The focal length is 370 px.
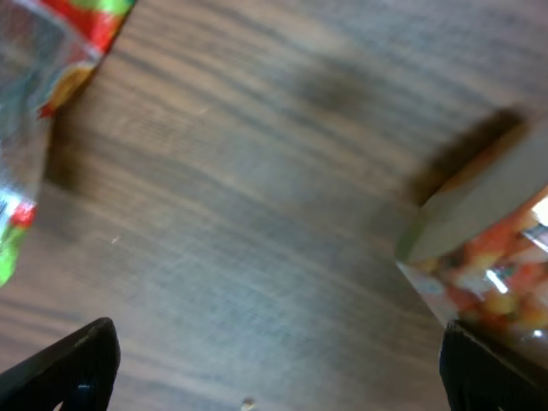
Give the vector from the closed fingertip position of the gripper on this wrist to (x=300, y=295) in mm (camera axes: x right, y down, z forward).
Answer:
(11, 4, 66)

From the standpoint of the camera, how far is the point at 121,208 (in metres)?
0.16

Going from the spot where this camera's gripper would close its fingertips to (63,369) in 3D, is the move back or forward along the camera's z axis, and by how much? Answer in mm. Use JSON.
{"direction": "back", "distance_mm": 22}

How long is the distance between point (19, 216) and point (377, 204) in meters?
0.13

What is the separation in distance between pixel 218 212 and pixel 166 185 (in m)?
0.03

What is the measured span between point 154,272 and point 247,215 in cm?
5.3

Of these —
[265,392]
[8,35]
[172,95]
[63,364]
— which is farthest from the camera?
[265,392]

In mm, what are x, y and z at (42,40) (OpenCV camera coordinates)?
(-76, -54, 121)

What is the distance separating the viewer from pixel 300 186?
14.8cm

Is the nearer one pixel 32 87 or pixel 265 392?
pixel 32 87

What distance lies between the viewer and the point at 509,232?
0.08 metres

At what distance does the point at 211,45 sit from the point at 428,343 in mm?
150

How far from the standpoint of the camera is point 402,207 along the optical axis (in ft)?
0.47

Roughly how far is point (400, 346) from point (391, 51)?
0.393 ft

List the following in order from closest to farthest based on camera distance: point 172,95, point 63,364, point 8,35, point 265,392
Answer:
point 63,364 < point 8,35 < point 172,95 < point 265,392

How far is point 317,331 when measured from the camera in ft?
0.54

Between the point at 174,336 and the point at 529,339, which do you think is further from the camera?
the point at 174,336

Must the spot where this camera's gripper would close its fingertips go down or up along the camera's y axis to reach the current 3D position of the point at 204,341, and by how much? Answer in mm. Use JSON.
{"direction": "down", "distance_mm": 30}

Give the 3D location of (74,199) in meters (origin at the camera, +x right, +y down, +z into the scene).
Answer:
(-0.089, -0.003, 0.166)

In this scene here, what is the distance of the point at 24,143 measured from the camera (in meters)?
0.13

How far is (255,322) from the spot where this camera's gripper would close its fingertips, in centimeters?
7.6

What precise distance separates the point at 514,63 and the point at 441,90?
0.081 feet

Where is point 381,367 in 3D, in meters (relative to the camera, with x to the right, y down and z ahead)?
(0.048, 0.072, 0.163)

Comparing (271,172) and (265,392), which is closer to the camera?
(271,172)

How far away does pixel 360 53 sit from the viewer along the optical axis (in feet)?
0.43

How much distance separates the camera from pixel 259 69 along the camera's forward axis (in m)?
0.14

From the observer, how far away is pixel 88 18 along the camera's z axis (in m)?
0.13
